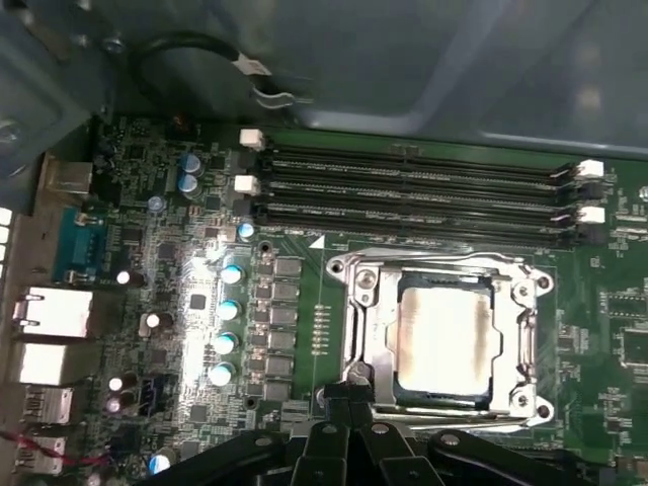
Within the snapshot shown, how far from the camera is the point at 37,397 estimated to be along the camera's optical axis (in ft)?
0.501

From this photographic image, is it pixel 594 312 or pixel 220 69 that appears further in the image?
pixel 594 312

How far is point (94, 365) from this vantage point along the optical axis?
16.6 cm

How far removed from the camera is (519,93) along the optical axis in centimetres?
15.1

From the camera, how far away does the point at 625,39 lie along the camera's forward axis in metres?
0.119

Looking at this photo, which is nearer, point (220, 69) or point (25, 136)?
point (25, 136)

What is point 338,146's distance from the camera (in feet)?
0.621

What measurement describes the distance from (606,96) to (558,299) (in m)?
0.088

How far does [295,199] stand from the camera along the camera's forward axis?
182 millimetres

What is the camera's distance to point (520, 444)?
6.88 inches

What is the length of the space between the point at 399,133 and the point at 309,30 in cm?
7.6

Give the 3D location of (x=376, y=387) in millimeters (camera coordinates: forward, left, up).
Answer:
(169, -22, -59)

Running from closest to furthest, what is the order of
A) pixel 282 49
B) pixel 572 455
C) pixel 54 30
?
pixel 54 30 → pixel 282 49 → pixel 572 455

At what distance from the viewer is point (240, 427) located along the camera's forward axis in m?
0.170

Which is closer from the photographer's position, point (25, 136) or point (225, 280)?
point (25, 136)

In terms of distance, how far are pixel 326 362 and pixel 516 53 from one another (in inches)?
5.41

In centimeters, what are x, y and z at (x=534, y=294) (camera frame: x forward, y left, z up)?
(18.0, -9.5, -2.1)

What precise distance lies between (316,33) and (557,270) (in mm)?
149

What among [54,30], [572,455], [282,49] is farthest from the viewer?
[572,455]

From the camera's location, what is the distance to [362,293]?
0.580 ft

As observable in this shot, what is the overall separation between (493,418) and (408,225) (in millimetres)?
92

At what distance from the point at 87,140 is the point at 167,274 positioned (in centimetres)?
7.2

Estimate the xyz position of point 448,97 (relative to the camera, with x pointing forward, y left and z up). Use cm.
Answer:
(15.9, -5.0, 6.0)
